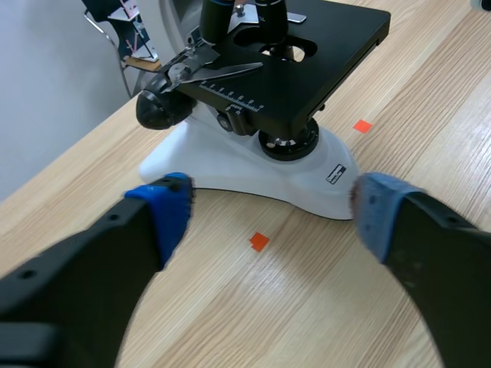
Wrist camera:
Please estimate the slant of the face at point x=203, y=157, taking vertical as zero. 62 deg
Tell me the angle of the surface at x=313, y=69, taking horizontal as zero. 2 deg
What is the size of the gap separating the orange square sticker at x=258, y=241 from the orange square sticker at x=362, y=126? 194 millimeters
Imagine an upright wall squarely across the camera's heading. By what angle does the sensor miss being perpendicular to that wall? 36 deg
